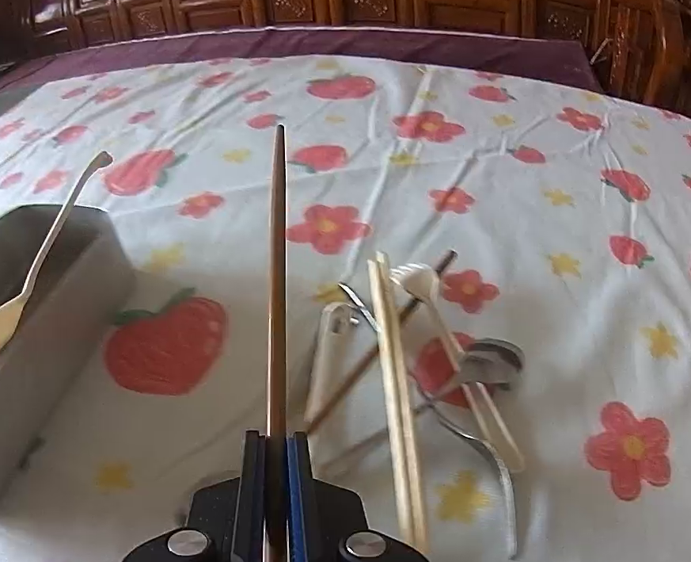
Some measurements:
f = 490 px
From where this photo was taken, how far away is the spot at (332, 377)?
256 millimetres
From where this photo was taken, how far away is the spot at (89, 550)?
184 millimetres
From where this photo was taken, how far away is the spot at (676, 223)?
345 millimetres
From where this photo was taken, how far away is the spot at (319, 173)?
399 millimetres
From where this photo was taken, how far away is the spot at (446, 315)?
284 millimetres
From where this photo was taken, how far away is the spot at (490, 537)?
190 millimetres
